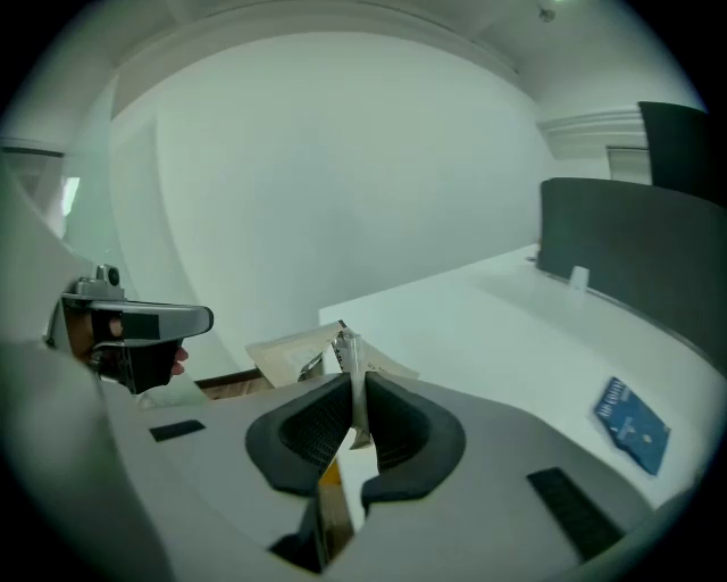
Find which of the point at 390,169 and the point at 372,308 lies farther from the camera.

The point at 390,169

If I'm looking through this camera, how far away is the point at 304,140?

0.816 m

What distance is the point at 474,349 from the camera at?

0.216 m

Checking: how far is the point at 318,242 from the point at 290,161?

0.526 m

